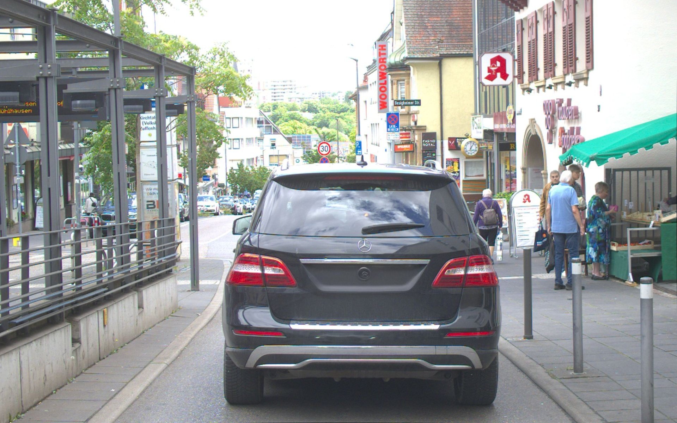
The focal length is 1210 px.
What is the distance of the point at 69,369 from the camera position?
913cm

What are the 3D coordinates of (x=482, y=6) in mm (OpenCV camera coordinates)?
(6930, -9489, 57428)

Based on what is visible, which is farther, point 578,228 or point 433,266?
point 578,228

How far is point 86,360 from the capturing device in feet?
31.7

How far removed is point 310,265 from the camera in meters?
7.72

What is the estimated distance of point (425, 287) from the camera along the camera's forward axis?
25.3ft

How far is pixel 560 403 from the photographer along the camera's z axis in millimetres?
8904

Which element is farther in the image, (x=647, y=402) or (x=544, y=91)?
(x=544, y=91)

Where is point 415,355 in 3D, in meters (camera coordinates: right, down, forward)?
(0.50, 0.93, 7.62)

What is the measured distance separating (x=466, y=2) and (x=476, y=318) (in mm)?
51087

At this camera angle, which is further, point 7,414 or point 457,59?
point 457,59

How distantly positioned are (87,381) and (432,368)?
326 centimetres

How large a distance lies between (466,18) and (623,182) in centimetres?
3774

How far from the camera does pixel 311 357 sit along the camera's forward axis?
7.61 metres

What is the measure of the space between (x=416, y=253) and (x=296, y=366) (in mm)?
1045

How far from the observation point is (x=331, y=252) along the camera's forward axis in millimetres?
7727

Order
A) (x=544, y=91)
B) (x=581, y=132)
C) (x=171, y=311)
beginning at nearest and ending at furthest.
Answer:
1. (x=171, y=311)
2. (x=581, y=132)
3. (x=544, y=91)

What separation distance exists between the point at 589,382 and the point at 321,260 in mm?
3000

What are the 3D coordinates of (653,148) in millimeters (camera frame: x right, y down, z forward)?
(4594, -845, 17514)

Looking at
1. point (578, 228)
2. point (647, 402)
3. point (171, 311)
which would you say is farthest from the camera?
point (578, 228)

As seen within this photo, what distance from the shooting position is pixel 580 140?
887 inches

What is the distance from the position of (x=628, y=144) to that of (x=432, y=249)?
1089cm

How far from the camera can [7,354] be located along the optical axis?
7.70 m
